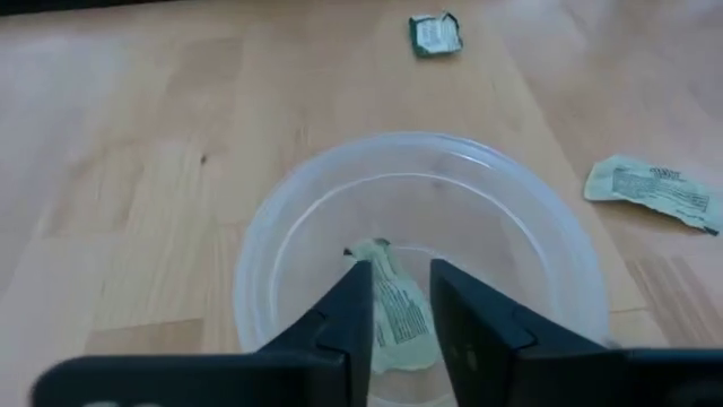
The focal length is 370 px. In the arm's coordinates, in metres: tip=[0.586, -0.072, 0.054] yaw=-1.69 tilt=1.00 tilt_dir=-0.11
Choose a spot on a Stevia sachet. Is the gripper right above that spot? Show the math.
Stevia sachet: at (395, 317)
Spot straight below the gripper: (395, 305)
Offset right in the image ≈ -0.001 m
Offset up in the image ≈ -0.004 m
Image right, in the arm's axes = (cos(yaw), sin(yaw)) = (cos(-1.69), sin(-1.69)) = (-0.119, -0.993)
Image up, in the arm's axes = (-sin(yaw), cos(yaw)) = (0.993, -0.119)
Move = offset right · image right + offset up · image up = -0.001 · (-0.119, -0.993) + (-0.004) · (0.993, -0.119) = (-0.004, 0.001) m
New position = tip + move = (0.586, -0.072) + (-0.004, 0.001) = (0.582, -0.071) m
Length of the move = √((-0.004)² + 0.001²) = 0.004 m
Lined up (within 0.02 m)? 0.004 < 0.02, so yes
